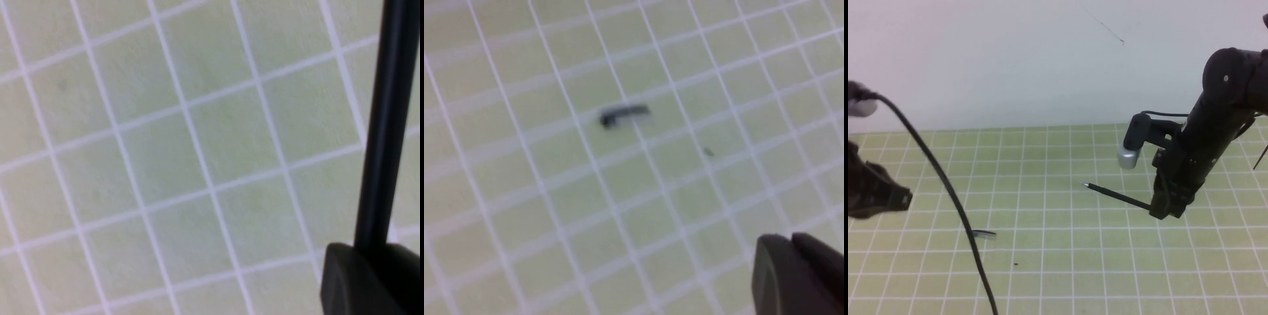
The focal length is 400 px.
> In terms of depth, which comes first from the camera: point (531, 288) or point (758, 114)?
Point (531, 288)
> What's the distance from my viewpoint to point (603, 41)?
Around 38.1 cm
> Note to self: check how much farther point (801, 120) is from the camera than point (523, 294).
Around 7.0 cm
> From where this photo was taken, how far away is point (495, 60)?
Around 35.9 cm
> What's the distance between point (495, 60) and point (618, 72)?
Around 11.1 cm
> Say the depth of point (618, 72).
Around 37.8 cm
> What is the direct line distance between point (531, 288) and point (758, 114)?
Around 26.4 cm
